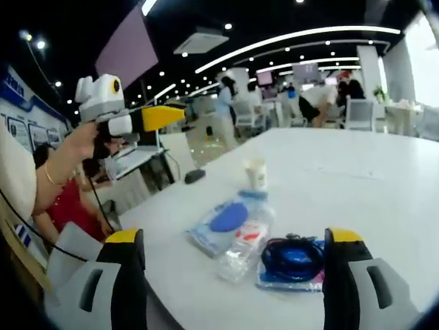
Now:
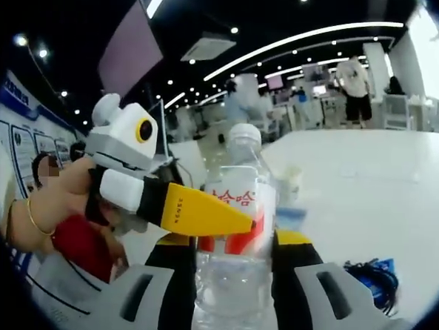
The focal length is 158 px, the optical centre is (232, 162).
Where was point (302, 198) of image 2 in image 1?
[268, 185]
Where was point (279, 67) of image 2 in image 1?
[271, 63]
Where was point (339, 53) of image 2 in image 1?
[332, 53]
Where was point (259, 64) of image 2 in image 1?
[251, 59]
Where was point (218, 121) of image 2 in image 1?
[207, 114]
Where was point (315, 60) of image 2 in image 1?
[308, 58]
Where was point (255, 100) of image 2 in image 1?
[244, 94]
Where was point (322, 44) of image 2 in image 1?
[315, 43]
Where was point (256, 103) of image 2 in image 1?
[245, 97]
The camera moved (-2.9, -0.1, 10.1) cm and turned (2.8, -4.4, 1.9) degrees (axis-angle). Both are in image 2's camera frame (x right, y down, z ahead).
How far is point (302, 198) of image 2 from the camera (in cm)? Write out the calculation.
Match in image 1: (268, 185)
Lens distortion: too large to triangulate
Depth: about 37.3 cm
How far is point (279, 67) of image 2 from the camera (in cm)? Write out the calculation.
Match in image 1: (271, 63)
Lens distortion: too large to triangulate
Depth: about 446.9 cm
